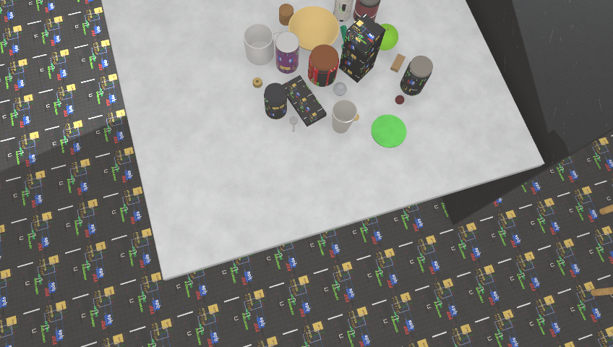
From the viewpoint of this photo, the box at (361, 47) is 4.1 ft away.
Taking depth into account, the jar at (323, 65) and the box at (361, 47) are 0.4 ft apart.
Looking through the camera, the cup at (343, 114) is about 4.4 ft away.
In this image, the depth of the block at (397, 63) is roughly 4.6 ft.
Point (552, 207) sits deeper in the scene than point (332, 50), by 2.9 ft.
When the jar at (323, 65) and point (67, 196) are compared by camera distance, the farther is point (67, 196).
